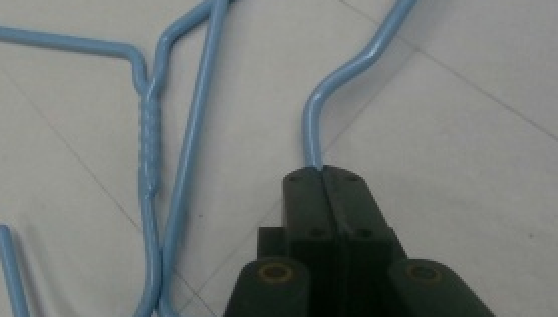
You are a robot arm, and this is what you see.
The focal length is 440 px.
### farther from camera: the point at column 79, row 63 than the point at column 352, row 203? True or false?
True

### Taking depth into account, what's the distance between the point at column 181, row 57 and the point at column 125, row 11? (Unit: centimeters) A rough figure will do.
3 centimetres

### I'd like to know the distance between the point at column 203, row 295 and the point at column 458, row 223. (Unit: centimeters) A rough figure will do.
7 centimetres

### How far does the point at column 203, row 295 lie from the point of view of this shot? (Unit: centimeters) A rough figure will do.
12 centimetres

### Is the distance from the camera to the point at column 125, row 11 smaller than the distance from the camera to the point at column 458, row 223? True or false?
False

